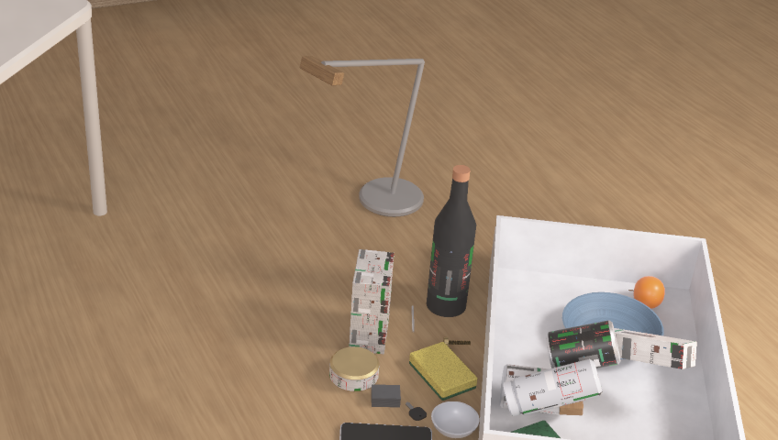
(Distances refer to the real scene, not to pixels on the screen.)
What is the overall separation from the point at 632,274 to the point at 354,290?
1.989 ft

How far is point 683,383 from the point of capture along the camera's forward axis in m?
2.088

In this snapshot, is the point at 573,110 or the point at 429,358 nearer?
the point at 429,358

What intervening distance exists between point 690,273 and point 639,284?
130 mm

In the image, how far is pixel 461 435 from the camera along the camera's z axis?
1.919 metres

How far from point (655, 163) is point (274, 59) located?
1.002 metres

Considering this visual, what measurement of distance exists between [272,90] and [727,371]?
1395 mm

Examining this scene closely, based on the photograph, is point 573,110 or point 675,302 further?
point 573,110

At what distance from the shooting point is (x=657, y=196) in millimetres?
2604

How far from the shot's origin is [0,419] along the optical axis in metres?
1.916

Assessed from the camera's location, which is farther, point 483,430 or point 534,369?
point 534,369

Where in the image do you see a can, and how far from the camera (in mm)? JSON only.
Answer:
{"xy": [354, 368], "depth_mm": 2018}

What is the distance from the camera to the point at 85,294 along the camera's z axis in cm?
219.5

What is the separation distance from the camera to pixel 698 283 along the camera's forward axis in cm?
223.9

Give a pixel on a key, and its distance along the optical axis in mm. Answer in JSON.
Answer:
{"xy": [416, 412], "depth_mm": 1983}

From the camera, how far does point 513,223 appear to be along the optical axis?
2.280 m

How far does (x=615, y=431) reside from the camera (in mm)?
1977

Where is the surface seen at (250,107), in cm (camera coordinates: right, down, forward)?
(-33.1, -26.8, 282.1)

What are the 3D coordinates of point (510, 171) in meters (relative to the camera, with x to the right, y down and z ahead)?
(0.272, -0.108, 2.652)
